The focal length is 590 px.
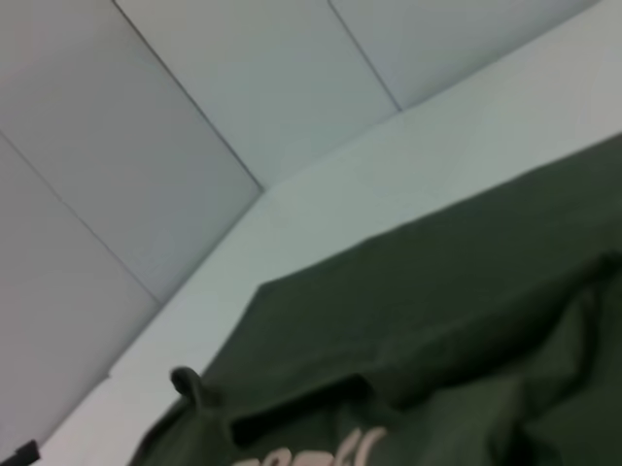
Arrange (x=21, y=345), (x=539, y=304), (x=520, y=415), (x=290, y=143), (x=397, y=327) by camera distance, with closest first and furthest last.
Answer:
(x=520, y=415) < (x=539, y=304) < (x=397, y=327) < (x=21, y=345) < (x=290, y=143)

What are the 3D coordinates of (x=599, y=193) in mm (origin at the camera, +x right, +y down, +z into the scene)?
(213, -31, 450)

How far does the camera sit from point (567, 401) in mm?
296

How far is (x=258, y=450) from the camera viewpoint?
455mm

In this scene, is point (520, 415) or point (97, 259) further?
point (97, 259)

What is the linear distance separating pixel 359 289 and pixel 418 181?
0.212 metres

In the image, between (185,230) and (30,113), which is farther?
(185,230)

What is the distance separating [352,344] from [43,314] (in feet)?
2.088

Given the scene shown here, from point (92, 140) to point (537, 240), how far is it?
2.899ft

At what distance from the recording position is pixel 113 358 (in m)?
1.001

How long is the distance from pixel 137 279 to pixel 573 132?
2.590 ft

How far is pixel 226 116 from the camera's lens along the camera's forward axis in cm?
127.3

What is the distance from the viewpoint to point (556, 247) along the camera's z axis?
1.404 ft

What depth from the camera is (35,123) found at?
1024mm

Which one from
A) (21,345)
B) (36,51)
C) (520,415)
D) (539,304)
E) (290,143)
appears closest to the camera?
(520,415)

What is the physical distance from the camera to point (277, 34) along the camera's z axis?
1.111m

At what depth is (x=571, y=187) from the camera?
483 millimetres

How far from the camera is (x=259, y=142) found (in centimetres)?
128.1

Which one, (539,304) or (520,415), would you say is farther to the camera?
(539,304)

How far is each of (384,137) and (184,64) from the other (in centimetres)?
47.4

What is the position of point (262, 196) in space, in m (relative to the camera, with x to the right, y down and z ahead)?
(-0.124, -0.087, 1.340)

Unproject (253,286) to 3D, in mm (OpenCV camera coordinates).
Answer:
(-92, 75, 846)

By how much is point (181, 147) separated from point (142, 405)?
63.7 centimetres
